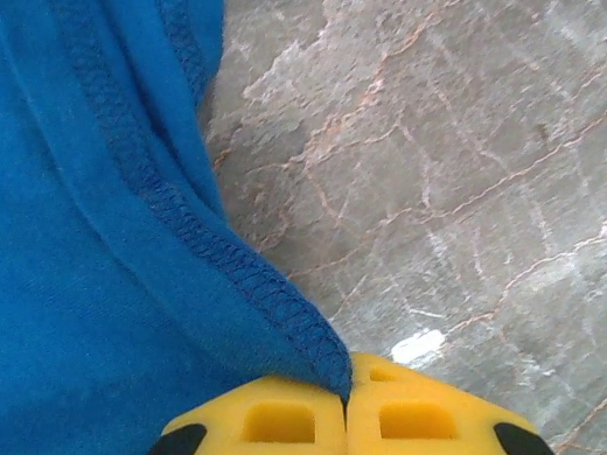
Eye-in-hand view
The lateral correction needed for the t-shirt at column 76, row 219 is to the left.
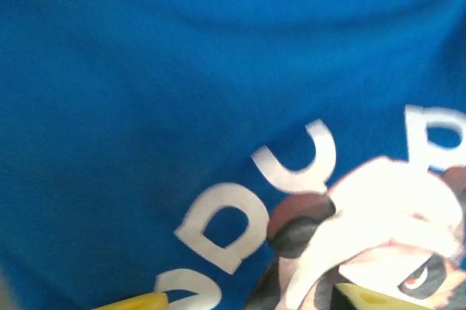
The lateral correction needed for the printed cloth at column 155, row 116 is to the left.
